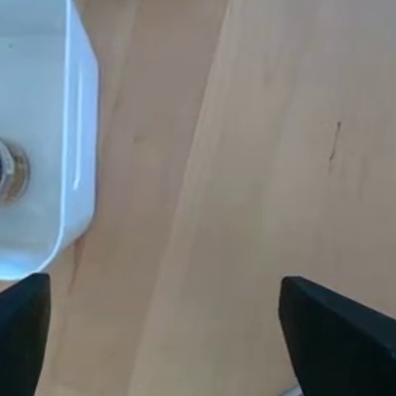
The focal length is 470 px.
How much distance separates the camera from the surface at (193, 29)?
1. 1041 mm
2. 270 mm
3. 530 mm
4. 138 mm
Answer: 2. 270 mm
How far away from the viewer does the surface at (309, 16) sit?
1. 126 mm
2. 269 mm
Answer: 2. 269 mm
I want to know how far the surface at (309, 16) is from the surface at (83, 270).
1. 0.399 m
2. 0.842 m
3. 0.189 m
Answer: 3. 0.189 m
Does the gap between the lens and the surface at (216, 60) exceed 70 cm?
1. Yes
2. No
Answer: 2. No
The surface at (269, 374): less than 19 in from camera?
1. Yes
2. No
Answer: 1. Yes
